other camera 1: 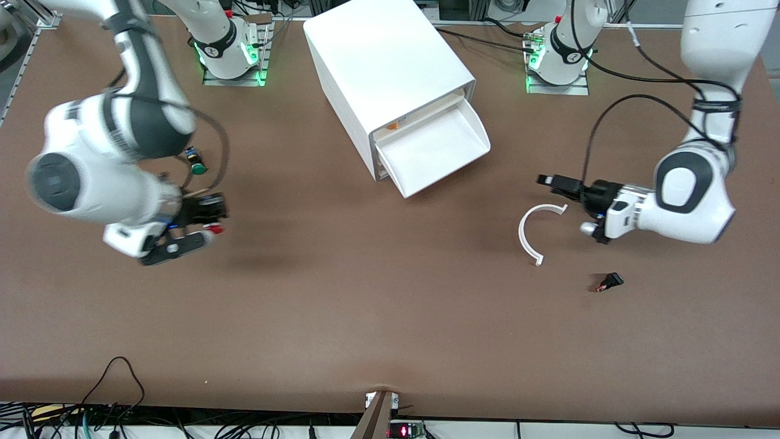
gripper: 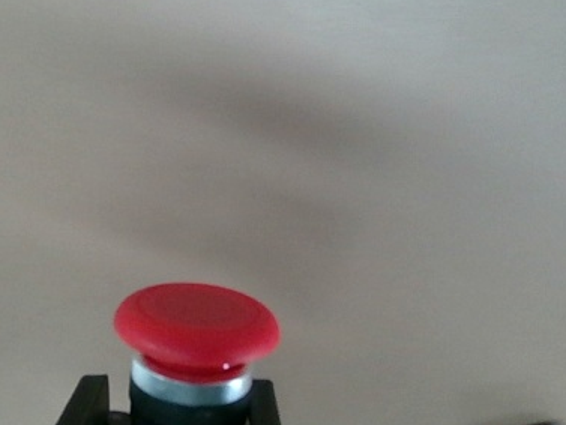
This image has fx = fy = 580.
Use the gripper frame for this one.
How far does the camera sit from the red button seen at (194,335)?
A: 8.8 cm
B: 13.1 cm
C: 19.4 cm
B
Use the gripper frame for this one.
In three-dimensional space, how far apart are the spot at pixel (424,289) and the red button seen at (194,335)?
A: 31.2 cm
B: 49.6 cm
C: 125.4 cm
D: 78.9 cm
A
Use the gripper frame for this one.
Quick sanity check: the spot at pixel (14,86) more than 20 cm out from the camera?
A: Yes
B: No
A
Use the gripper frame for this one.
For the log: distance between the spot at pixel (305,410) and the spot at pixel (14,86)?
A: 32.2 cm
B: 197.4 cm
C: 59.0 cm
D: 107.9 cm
A
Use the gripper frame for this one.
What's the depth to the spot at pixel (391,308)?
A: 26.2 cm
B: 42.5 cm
B
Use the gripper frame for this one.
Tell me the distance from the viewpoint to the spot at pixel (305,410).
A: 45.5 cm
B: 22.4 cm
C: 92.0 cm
A
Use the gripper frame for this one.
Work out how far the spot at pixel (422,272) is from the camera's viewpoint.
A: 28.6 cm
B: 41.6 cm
B
